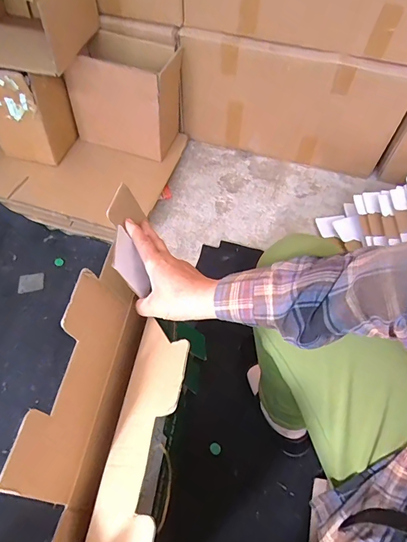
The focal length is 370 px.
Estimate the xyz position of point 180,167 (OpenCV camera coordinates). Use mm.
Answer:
(-69, -312, 1111)

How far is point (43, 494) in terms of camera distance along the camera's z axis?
1.037 feet

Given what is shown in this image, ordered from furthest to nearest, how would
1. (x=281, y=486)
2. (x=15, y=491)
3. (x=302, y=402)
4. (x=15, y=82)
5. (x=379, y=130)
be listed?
(x=379, y=130), (x=15, y=82), (x=281, y=486), (x=302, y=402), (x=15, y=491)

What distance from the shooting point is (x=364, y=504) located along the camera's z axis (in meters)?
0.373

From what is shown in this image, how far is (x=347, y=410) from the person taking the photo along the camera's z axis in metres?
0.422

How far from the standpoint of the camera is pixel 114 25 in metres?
0.925

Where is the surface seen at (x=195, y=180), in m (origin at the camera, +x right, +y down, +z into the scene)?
(-0.024, -0.264, 1.079)

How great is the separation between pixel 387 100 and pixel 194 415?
87.4cm

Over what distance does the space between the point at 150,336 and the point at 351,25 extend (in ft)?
3.107

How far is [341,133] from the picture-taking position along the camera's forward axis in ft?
3.437

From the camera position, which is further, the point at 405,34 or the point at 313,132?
the point at 313,132

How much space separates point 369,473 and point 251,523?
36.4cm

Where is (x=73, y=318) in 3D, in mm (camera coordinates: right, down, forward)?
(-130, 47, 369)

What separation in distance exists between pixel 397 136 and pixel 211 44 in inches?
21.62

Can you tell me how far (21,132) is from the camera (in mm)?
939

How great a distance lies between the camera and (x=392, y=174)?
107.6 centimetres

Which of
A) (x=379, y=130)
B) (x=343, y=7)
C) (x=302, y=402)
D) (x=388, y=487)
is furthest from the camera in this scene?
(x=379, y=130)

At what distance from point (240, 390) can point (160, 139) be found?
69.9 centimetres

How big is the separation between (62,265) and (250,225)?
19.92 inches

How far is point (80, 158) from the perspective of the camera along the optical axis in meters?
1.051

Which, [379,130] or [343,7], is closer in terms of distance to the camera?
[343,7]

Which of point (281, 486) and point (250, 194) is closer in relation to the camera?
point (281, 486)

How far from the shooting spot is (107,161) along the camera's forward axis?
1.062m
